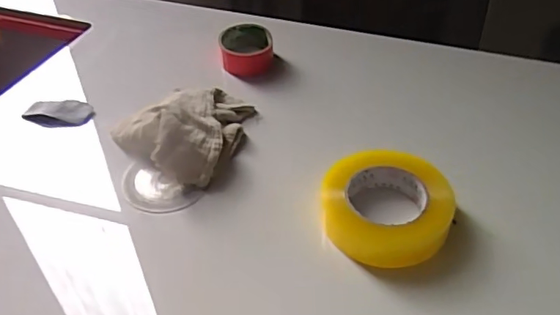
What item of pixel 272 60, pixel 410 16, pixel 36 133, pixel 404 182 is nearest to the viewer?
pixel 404 182

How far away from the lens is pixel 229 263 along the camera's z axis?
8.359 ft

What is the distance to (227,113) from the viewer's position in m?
0.654

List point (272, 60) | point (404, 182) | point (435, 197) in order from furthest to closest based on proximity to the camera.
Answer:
point (272, 60) → point (404, 182) → point (435, 197)

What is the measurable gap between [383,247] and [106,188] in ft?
7.520

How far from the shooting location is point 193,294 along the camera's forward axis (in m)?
2.748

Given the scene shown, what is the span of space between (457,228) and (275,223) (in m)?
1.945

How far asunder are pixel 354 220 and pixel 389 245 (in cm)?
4.1

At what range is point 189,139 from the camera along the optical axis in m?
0.576

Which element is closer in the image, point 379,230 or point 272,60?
point 379,230

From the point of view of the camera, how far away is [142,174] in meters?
0.624

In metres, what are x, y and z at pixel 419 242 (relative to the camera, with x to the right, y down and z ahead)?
(0.128, 0.077, 0.477)

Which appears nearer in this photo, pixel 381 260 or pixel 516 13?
pixel 381 260

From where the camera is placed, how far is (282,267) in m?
2.331

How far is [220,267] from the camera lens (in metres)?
2.604

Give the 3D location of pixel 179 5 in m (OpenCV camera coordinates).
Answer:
(-0.175, -0.266, 0.912)

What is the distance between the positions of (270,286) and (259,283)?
0.194 feet

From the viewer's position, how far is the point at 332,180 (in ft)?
1.838

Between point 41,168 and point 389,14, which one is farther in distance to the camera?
point 41,168

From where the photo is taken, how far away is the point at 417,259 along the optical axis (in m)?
0.485

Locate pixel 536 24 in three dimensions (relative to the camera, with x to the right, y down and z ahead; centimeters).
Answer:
(51.7, -26.9, 105.4)

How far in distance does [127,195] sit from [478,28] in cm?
99.7

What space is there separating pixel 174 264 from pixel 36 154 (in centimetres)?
88.0
